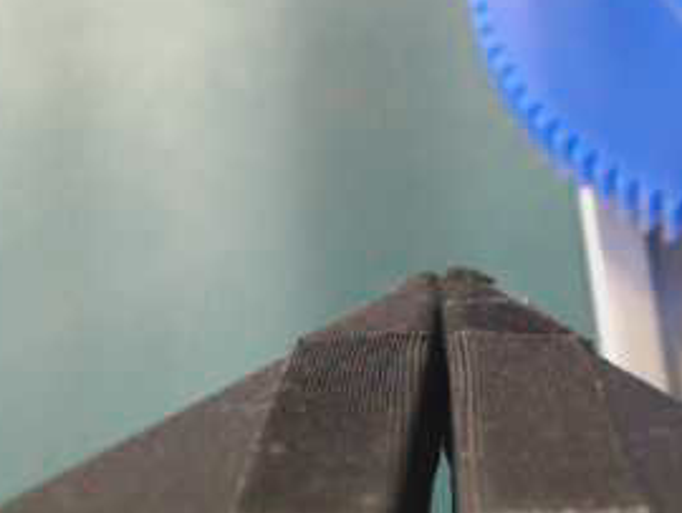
Question: Estimate the distance between the camera and the spot at 11,337. Reply in plain English.
Answer: I'd estimate 0.343 m.

Question: Does the spot at 21,365 lie beyond 0.59 m of the camera? Return a boolean.
Answer: false

Question: As seen in the photo, which lies farther from the camera: the spot at 327,127 or the spot at 541,72? Reply in plain English.
Answer: The spot at 327,127 is further.

Question: Work out how far the spot at 97,74 is from the camera's viewpoint. Reply in plain English.
Answer: I'd say 0.365 m.

Question: How far back from the lens is the spot at 367,296? Reply in plain English.
Answer: The spot at 367,296 sits about 0.334 m away.

Question: Range to the spot at 253,350? Reply in plain English.
Answer: Somewhere near 0.334 m.

Question: Measure the spot at 541,72 to the spot at 327,127, straight line. Reply in plain English.
Answer: ~0.073 m

Question: So how far is the spot at 97,74 from the spot at 11,337? Reply in plain English.
Answer: Approximately 0.062 m.

